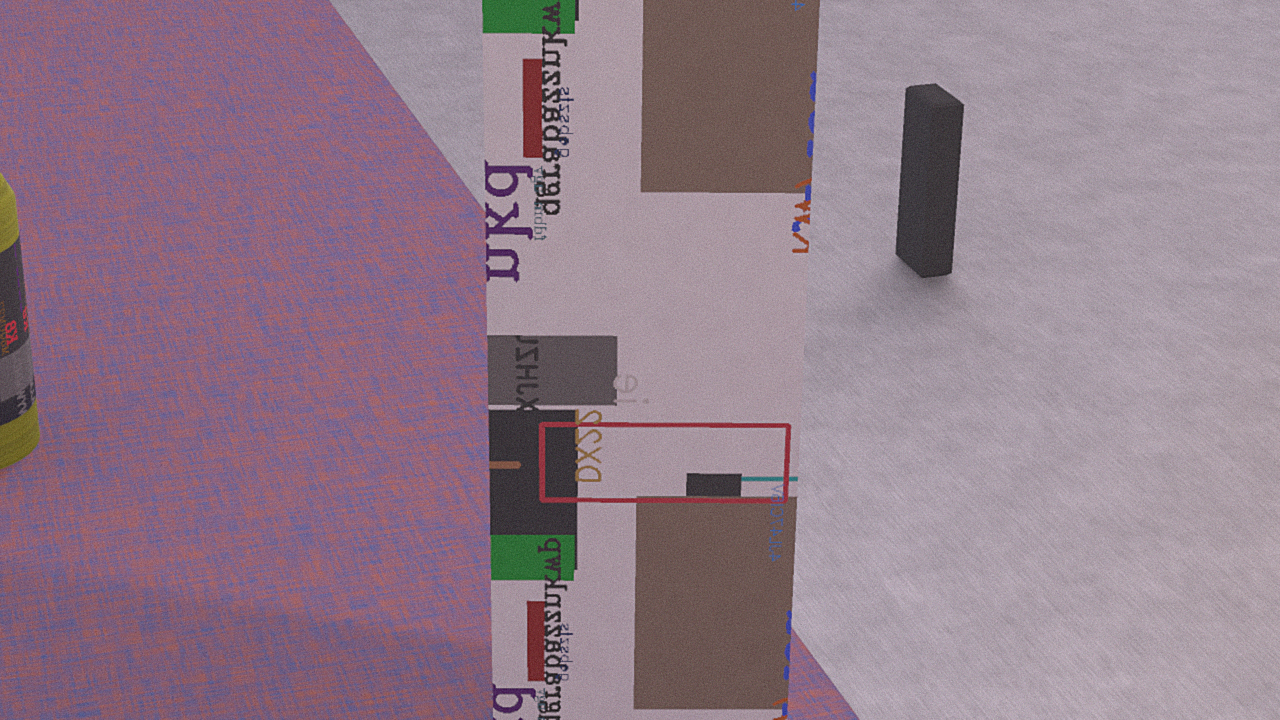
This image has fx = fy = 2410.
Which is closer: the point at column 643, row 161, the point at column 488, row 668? The point at column 643, row 161
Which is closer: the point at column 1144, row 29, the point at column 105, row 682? The point at column 105, row 682
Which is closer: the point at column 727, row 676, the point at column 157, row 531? The point at column 727, row 676
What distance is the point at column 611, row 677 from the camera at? 44.7 cm
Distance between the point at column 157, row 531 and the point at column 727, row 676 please 33.2 cm
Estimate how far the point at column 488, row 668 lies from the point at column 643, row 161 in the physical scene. 29.3 cm
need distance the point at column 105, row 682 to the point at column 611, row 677 25.7 cm
